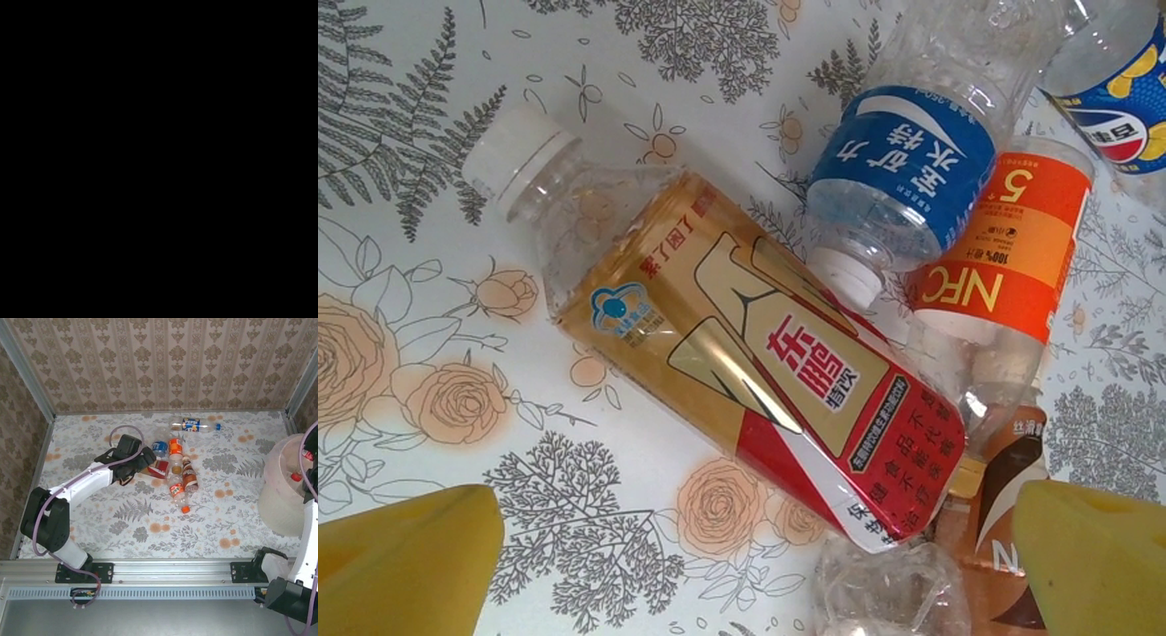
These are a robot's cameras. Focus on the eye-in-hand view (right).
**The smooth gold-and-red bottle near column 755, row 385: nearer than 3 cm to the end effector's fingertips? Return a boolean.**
false

